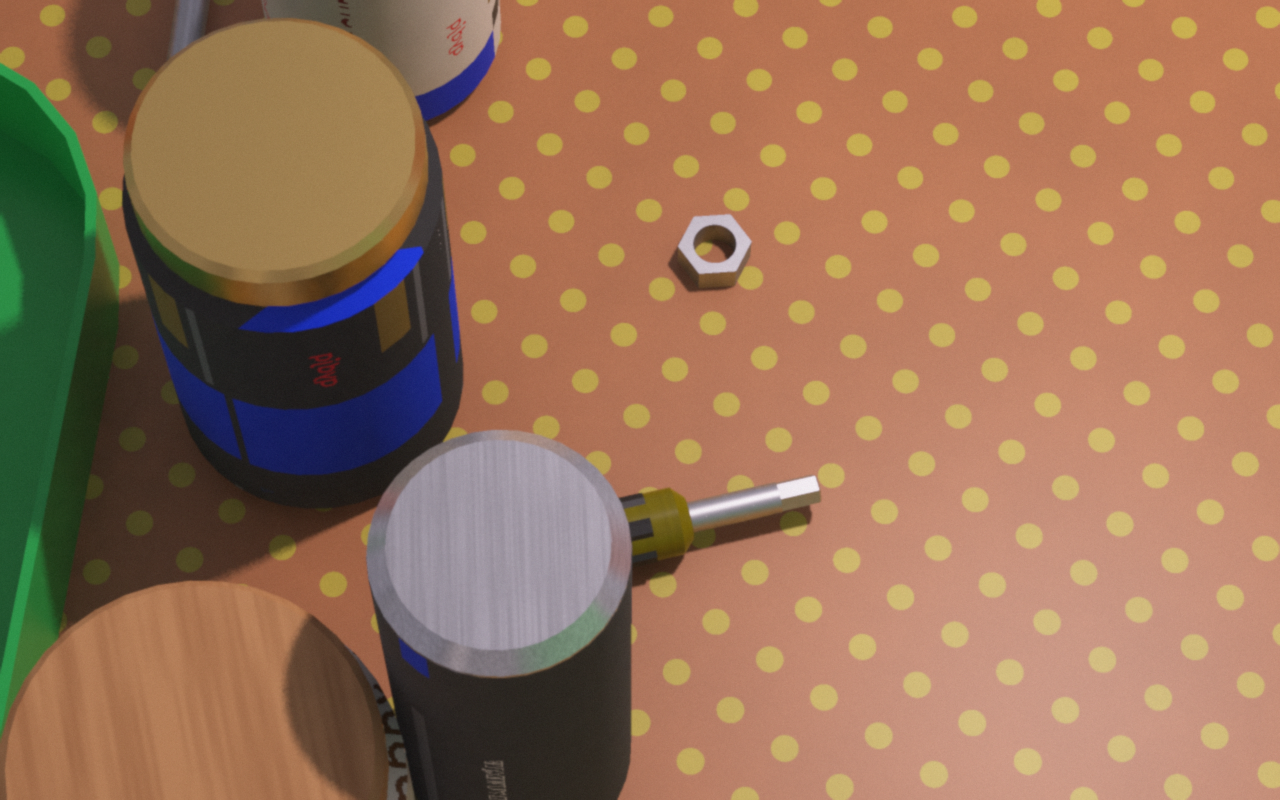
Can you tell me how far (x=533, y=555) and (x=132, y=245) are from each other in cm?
12.5

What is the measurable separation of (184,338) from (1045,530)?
0.713ft

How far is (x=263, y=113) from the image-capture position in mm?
692

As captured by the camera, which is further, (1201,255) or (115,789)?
(1201,255)

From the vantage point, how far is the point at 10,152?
0.826m

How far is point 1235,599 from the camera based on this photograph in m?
0.781

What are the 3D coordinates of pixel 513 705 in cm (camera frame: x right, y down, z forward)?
(-2.5, 6.2, 65.1)

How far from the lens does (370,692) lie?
67.2cm

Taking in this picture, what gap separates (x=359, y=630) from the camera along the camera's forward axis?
2.548ft

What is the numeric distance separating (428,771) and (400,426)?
0.290 feet

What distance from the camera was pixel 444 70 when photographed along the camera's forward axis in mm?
810

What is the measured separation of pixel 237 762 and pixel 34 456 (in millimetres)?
156

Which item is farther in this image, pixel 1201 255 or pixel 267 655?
pixel 1201 255

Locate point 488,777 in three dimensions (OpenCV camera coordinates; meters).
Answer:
(-0.033, 0.081, 0.694)

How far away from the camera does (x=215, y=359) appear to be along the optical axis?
2.342 feet

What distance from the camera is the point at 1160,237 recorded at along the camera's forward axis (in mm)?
821

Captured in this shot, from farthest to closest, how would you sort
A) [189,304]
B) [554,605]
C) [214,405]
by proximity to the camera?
[214,405] > [189,304] > [554,605]
